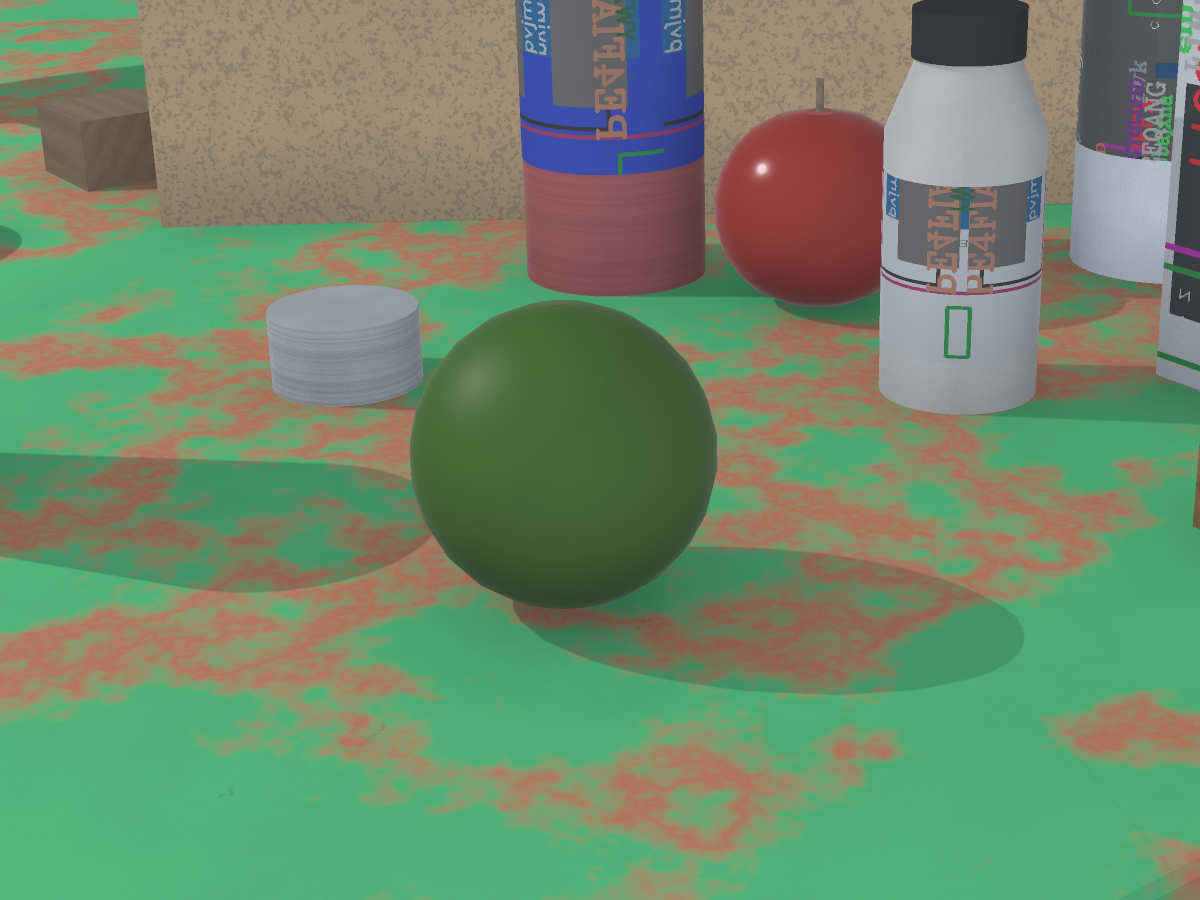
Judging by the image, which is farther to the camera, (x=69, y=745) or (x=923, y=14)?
(x=923, y=14)

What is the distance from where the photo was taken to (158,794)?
15.18 inches

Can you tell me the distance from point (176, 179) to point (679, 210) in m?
0.203

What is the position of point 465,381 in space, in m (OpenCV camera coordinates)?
(-0.028, -0.014, 0.427)

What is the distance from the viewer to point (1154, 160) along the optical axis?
0.649 meters

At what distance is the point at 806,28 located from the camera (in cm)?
73.4

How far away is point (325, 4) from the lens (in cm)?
73.3

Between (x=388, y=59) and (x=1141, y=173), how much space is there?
26.7cm

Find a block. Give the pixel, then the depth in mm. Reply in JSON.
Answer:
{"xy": [98, 140], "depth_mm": 813}

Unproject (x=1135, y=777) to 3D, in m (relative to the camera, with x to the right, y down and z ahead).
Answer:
(0.099, 0.060, 0.381)

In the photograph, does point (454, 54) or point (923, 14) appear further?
point (454, 54)

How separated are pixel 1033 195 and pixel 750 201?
0.348 ft

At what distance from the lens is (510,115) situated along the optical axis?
2.450 ft

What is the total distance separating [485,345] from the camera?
1.412ft

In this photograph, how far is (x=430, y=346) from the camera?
62.6 cm

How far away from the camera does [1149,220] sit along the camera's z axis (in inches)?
25.84

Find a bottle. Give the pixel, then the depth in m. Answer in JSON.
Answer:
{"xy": [963, 214], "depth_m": 0.538}

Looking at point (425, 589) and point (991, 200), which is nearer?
point (425, 589)

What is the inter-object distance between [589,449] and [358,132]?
0.363 metres
